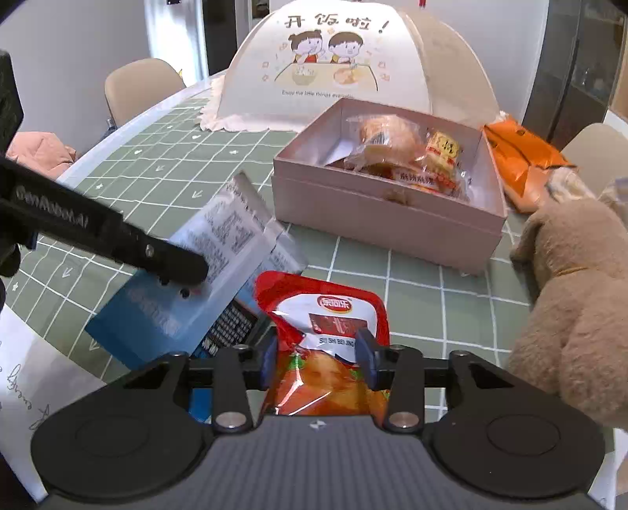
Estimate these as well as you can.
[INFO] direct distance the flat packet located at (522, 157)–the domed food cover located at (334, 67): 312mm
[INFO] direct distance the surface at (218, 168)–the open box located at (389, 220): 237mm
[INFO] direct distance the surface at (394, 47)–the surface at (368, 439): 500mm
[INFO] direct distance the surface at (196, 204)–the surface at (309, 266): 155mm
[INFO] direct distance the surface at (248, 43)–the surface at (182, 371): 540mm
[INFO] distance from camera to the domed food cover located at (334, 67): 387mm
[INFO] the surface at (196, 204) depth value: 299mm
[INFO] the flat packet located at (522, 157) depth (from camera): 295mm
